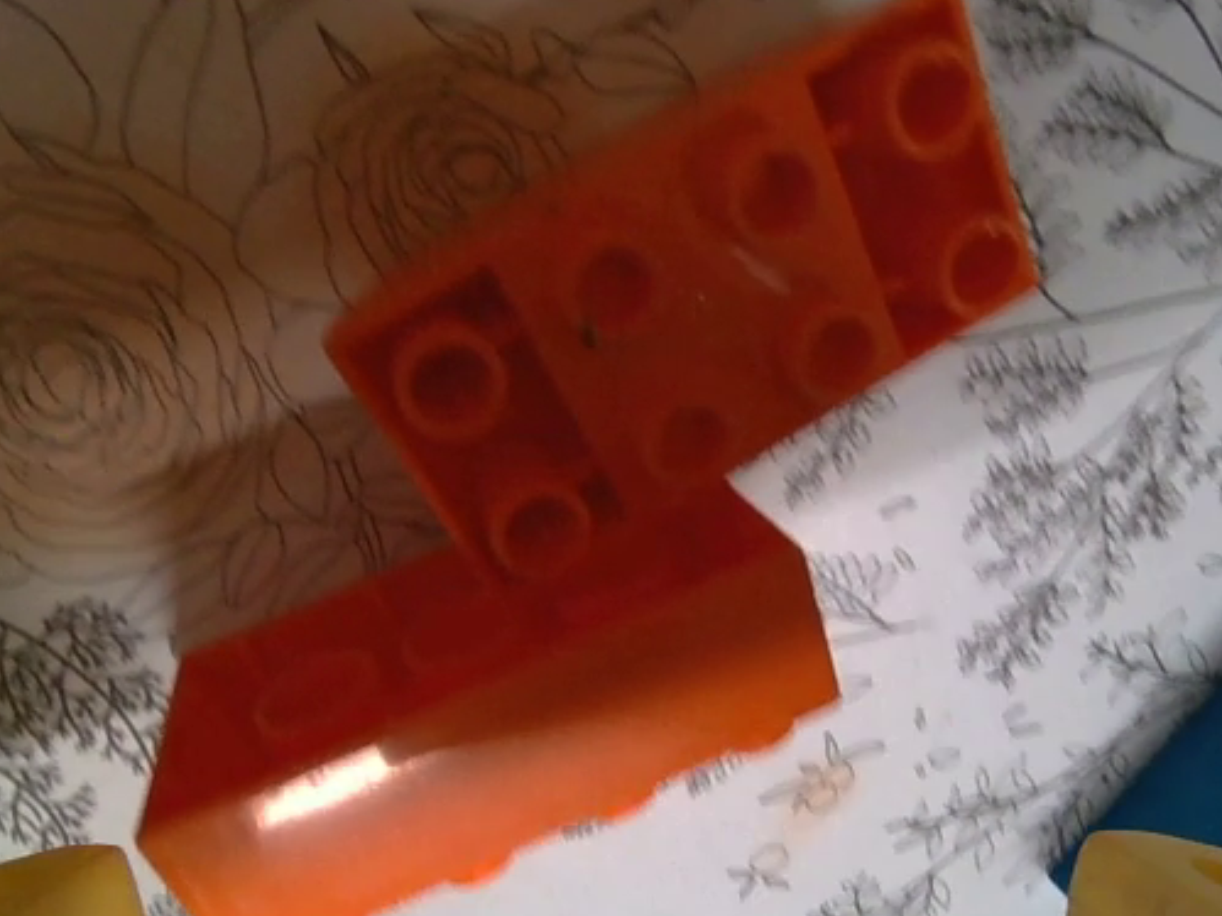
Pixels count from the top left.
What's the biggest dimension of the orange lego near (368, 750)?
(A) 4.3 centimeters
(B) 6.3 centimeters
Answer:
(B) 6.3 centimeters
